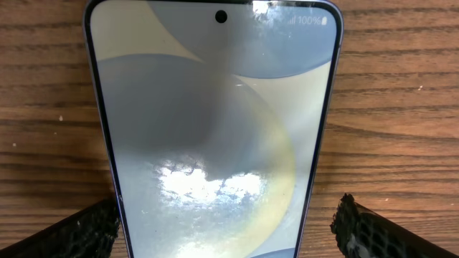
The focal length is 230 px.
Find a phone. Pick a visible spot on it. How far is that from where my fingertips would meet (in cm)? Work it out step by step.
Where the fingertips would meet: pixel (227, 212), depth ≈ 9.5 cm
Phone: pixel (214, 69), depth ≈ 7.5 cm
Forward = object depth - fingertip depth = 7.5 - 9.5 = -2.0 cm
Right of the fingertips ≈ -0.4 cm
Down from the fingertips ≈ -5.3 cm
Straight-line distance = √(forward² + right² + down²) = √((-2.0)² + (-0.4)² + (-5.3)²) = 5.7 cm
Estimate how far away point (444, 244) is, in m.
0.135
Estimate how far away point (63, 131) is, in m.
0.081
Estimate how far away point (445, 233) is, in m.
0.131
